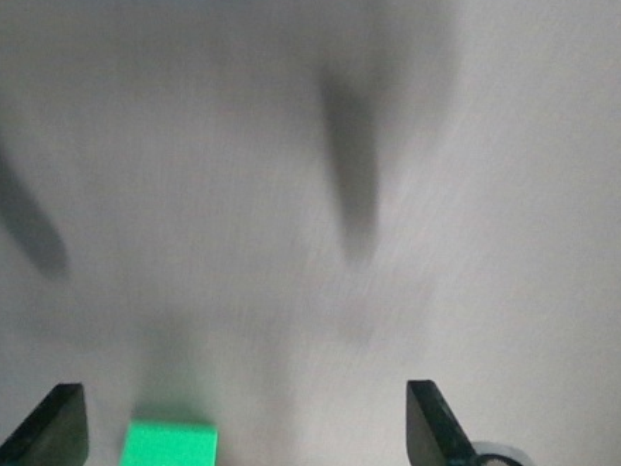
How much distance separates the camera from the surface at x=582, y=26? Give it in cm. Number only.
12.6
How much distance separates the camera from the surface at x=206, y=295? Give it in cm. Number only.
17.2
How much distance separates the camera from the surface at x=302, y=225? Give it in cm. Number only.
15.7
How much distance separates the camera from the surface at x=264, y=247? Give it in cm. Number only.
16.1
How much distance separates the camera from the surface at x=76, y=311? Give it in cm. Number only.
17.3
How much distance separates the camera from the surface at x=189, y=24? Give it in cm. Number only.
11.9
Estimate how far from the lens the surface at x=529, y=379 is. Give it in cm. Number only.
21.0
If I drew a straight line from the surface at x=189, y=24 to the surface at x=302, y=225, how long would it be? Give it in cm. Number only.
6.3
